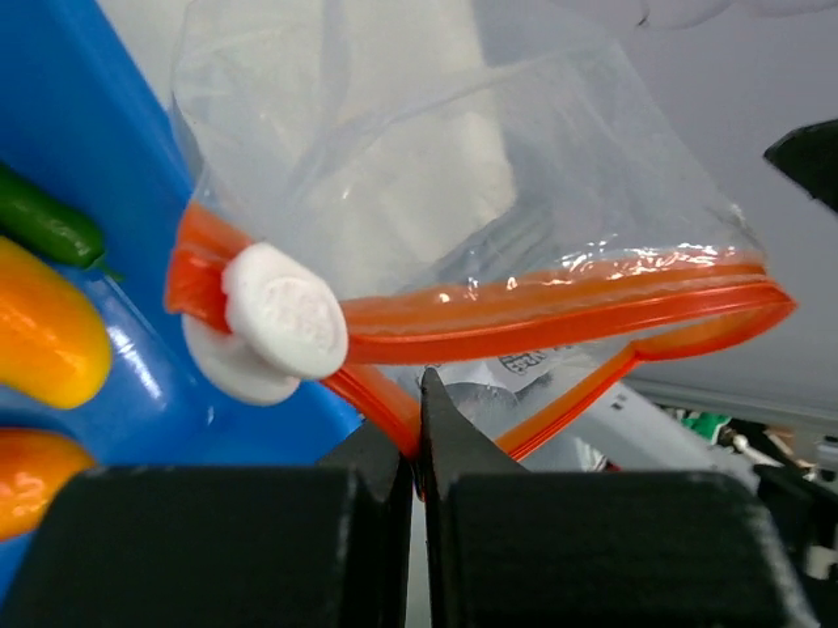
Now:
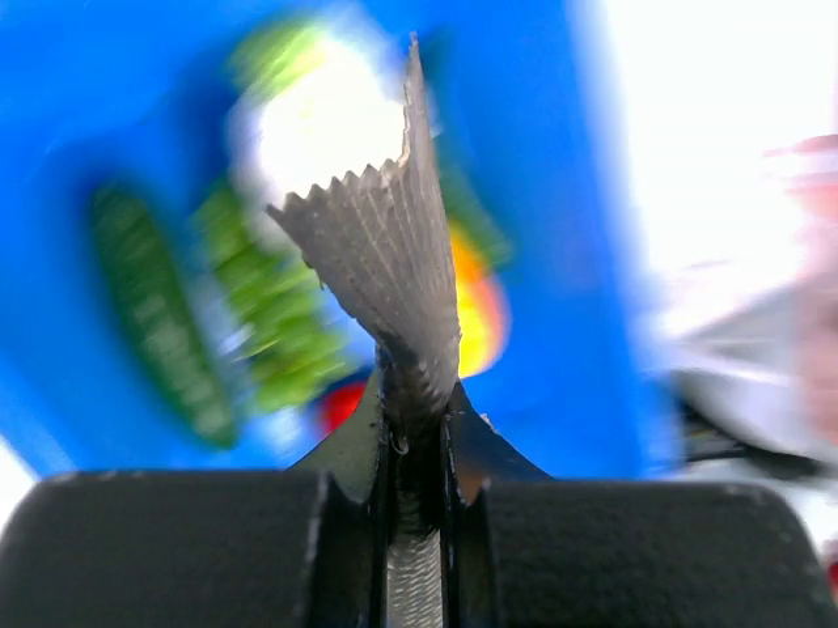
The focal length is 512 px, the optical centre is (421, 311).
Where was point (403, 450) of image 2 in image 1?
moved
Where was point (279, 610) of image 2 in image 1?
on the gripper
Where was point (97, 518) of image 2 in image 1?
on the gripper
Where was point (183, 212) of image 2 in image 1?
out of view
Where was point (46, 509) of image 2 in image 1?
on the gripper
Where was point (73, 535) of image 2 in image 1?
on the gripper
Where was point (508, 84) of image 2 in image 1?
out of view
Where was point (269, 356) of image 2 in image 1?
out of view
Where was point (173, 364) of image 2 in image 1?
out of view
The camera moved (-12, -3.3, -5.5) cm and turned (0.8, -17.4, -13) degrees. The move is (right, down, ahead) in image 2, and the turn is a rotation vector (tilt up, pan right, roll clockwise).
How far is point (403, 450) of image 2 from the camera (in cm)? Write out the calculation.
In image 1: it moved, so can't triangulate
Depth by eye ≈ 10.6 cm
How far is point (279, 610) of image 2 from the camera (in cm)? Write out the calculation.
In image 1: it moves with the camera, so can't triangulate
Depth by eye ≈ 3.5 cm
